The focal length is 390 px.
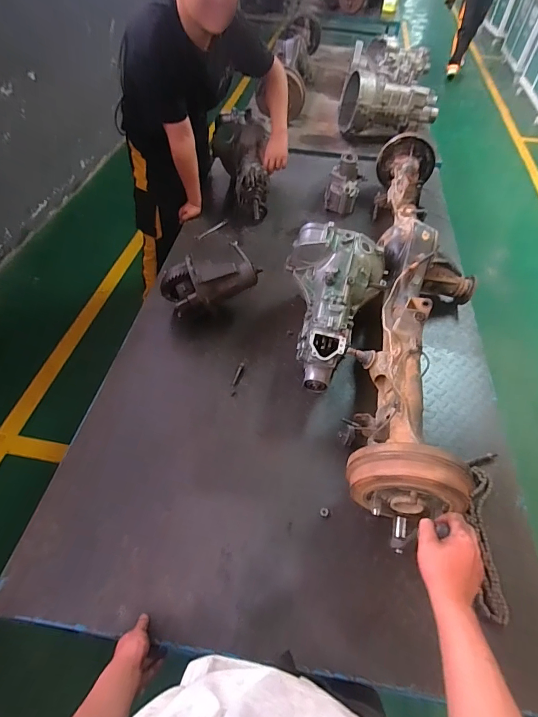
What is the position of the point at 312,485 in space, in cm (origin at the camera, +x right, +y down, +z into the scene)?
(10.3, 30.0, 91.0)

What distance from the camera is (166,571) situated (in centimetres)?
77.1

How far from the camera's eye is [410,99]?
197.2 centimetres

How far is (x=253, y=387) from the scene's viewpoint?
1086mm

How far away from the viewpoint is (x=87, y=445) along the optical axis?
91.7cm

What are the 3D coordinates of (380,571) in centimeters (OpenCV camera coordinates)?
(22.9, 43.7, 79.1)

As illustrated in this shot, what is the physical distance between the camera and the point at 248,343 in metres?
1.189

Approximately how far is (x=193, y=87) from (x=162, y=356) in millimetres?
978

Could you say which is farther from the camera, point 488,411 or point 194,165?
point 194,165

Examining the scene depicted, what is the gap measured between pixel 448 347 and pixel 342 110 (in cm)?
174.0

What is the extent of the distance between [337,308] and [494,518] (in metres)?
0.614

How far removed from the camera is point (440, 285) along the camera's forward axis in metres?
1.265

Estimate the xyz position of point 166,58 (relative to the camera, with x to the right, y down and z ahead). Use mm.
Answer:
(-326, -955, 1227)

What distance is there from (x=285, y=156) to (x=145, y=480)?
51.49 inches

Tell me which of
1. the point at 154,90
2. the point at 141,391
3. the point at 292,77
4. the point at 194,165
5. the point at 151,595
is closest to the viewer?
the point at 151,595

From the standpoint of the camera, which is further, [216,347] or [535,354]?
[535,354]

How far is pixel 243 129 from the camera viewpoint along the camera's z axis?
1.603 meters

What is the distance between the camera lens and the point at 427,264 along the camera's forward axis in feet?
3.820

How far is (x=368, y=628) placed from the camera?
72.7 centimetres

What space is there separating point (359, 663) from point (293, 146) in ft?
7.331

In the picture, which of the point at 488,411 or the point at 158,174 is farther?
the point at 158,174

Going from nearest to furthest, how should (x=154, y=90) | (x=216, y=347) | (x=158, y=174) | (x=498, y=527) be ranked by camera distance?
(x=498, y=527)
(x=216, y=347)
(x=154, y=90)
(x=158, y=174)

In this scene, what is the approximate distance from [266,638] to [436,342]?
0.930m
